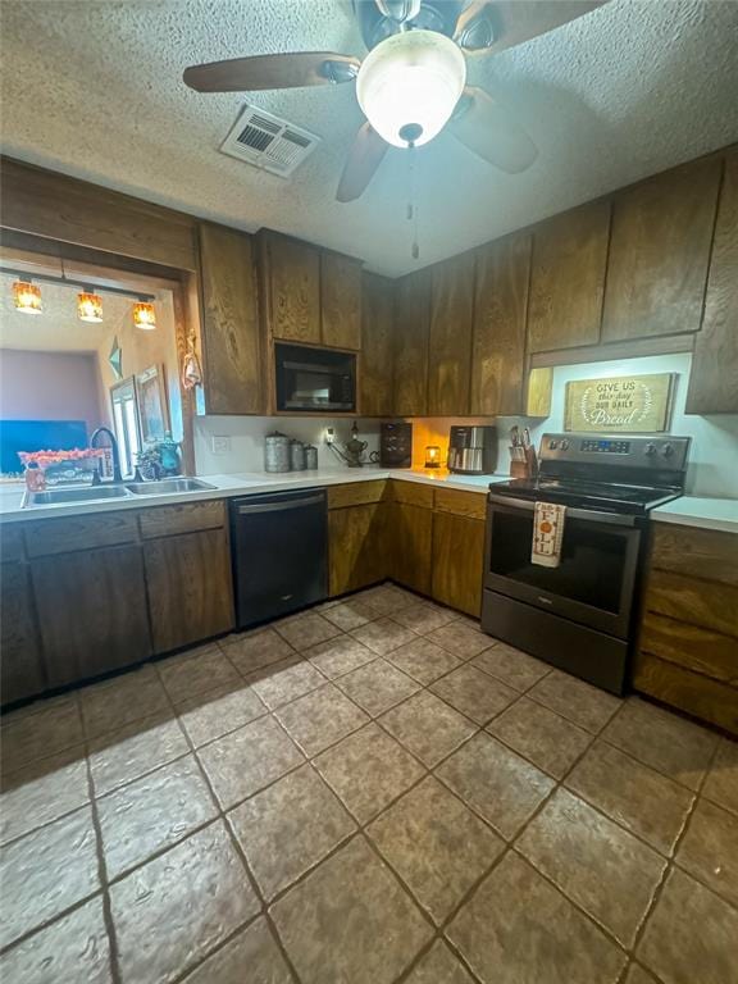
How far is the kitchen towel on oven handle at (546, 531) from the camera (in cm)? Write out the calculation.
Opposite edges: (551, 503), (543, 567)
Actual size ~ 32.5 cm
Size in pixels = sqrt((551 - 543)**2 + (567 - 503)**2) = 64 px
Focal length ~ 390 px
Depth = focal length * actual size / size in pixels = 390 * 32.5 / 64 = 198.0 cm
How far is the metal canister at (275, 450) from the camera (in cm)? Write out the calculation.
Opposite edges: (276, 432), (276, 473)
Actual size ~ 30.3 cm
Size in pixels = 473 - 432 = 41 px
Depth = focal length * actual size / size in pixels = 390 * 30.3 / 41 = 288.2 cm
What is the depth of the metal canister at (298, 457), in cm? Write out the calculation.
Opposite edges: (298, 441), (298, 471)
Actual size ~ 23.5 cm
Size in pixels = 471 - 441 = 30 px
Depth = focal length * actual size / size in pixels = 390 * 23.5 / 30 = 305.5 cm
